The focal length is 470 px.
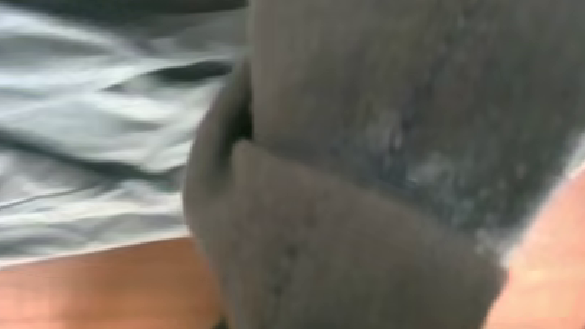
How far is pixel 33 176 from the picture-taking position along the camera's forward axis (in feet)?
0.89

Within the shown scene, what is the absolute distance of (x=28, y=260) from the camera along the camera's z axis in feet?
0.99

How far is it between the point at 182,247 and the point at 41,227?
8.5 cm

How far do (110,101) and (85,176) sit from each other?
0.05 m

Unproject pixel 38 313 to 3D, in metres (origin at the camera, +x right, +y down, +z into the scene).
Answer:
(-0.177, 0.104, 0.337)

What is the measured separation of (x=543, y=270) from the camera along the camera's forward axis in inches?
14.62

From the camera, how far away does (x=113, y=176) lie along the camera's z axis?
10.92 inches

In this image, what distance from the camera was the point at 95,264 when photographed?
316 millimetres

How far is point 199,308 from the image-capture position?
351mm

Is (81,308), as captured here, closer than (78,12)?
No

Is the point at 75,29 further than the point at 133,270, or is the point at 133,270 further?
the point at 133,270

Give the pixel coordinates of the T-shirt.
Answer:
(441, 90)

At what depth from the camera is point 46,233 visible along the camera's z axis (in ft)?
0.97

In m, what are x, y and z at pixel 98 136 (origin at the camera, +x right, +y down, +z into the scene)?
(-0.105, -0.015, 0.261)

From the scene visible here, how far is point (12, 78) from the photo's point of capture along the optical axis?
23.8 cm

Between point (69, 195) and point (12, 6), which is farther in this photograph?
point (69, 195)

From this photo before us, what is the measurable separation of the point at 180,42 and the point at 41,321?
0.24 m
